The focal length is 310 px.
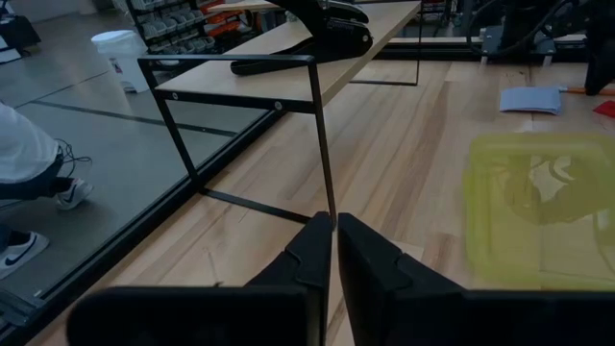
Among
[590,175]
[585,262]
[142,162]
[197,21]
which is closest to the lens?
[585,262]

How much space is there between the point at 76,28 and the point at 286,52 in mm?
4723

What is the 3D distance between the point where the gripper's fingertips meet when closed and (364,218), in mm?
247

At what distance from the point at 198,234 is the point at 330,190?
17.0 centimetres

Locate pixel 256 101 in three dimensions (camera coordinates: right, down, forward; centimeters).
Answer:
(-4.8, -6.6, 27.6)

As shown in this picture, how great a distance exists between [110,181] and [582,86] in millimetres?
2053

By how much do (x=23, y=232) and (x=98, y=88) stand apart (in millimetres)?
2255

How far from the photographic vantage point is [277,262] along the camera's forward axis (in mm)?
69

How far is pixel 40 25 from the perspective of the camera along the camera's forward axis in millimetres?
3758

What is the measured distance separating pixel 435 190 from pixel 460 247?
0.278 feet

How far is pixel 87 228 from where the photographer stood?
58.04 inches

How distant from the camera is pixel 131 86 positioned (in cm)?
286.8

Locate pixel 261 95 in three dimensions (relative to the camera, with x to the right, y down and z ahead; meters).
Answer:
(-0.042, -0.071, 0.275)

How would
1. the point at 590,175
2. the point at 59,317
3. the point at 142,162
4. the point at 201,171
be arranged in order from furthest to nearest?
1. the point at 142,162
2. the point at 201,171
3. the point at 590,175
4. the point at 59,317

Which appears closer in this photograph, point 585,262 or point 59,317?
point 585,262

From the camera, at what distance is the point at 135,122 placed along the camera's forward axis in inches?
95.19

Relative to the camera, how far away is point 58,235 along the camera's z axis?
4.798ft

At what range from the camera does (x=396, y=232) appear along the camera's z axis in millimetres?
328

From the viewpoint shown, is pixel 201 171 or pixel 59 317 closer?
pixel 59 317

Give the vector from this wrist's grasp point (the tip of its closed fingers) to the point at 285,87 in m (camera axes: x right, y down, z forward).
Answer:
(-0.032, -0.098, 0.170)

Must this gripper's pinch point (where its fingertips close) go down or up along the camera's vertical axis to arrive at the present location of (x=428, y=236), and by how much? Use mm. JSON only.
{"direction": "down", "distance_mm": 43}

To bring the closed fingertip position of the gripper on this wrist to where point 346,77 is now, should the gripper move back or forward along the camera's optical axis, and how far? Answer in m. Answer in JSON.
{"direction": "forward", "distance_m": 0.185}

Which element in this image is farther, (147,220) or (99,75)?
(99,75)

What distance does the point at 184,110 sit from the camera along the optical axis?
77.30 inches

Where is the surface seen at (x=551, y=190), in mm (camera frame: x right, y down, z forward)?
(265, 17, 338)

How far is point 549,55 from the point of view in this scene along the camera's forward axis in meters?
0.59

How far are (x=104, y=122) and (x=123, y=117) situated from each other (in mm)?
146
